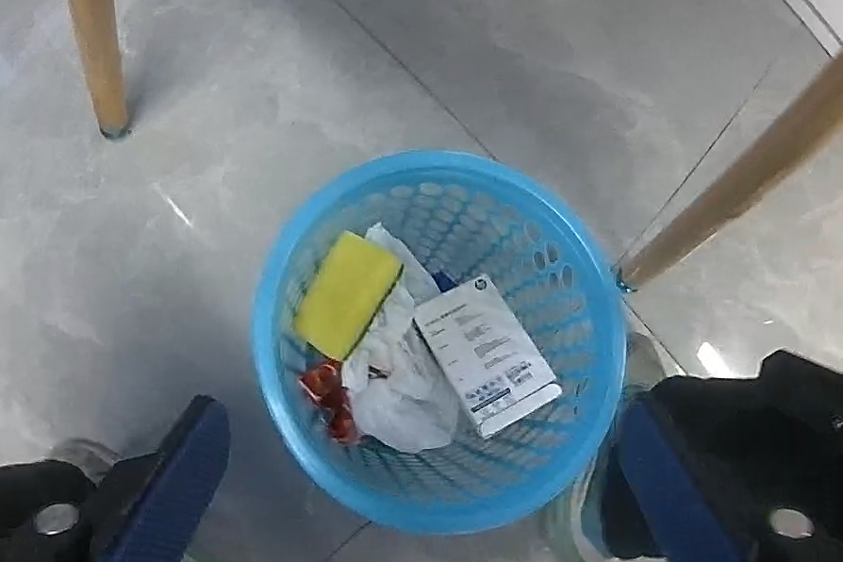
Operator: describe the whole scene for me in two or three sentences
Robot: a blue round basket with holes in its sides sits on a grey tiled floor, seen from above. inside it are a yellow sponge, a white printed box, a crumpled white plastic bag and some shiny red bits. wooden legs stand nearby, and dark gripper fingers show at the bottom corners.
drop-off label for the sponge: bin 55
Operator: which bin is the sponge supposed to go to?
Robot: bin 55
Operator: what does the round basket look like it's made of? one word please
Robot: plastic
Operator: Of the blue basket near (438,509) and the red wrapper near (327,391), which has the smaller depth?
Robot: blue basket
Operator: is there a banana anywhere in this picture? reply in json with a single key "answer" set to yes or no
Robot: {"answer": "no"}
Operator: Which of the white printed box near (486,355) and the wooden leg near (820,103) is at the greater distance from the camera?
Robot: white printed box
